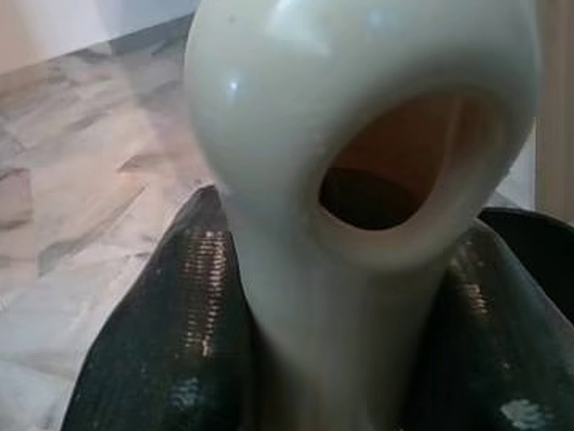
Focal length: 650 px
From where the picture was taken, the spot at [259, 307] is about 2.6 inches away.
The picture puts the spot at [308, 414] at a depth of 2.9 inches.
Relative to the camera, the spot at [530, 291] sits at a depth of 2.9 inches.
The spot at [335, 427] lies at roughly 3.0 inches from the camera.
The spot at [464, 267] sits 2.9 inches from the camera.
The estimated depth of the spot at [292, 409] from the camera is 2.9 inches.
